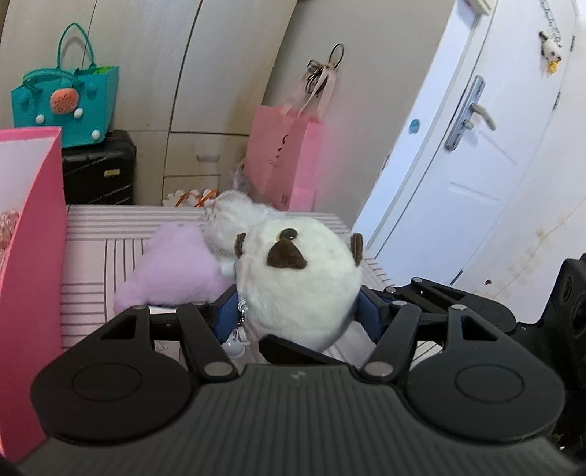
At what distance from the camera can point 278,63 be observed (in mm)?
941

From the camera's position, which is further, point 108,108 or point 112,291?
point 108,108

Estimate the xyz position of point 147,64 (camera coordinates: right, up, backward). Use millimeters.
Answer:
(-480, 519, -672)

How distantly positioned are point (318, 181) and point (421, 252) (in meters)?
0.455

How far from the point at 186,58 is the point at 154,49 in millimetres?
120

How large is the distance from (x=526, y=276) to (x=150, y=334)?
1.488 m

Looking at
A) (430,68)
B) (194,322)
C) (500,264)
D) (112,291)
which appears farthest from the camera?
(500,264)

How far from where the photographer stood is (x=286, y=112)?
794 millimetres

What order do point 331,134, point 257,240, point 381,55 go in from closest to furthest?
point 257,240, point 381,55, point 331,134

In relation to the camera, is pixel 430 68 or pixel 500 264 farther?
pixel 500 264

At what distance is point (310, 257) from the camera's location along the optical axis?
0.422 feet

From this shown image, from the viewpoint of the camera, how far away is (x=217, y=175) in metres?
1.124

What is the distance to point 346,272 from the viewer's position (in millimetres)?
130

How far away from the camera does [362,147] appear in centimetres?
62.1

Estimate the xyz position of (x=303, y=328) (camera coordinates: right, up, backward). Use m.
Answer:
(0.003, -0.048, -0.122)

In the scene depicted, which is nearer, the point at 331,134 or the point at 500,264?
the point at 331,134

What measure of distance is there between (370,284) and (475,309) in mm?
197

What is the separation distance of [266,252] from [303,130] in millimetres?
592

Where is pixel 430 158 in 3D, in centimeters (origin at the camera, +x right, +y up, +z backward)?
(33.2, 16.8, -60.9)

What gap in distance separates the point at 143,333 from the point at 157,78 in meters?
0.931

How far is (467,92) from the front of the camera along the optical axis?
0.515 metres

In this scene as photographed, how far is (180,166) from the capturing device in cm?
99.4

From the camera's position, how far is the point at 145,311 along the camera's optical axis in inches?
3.36
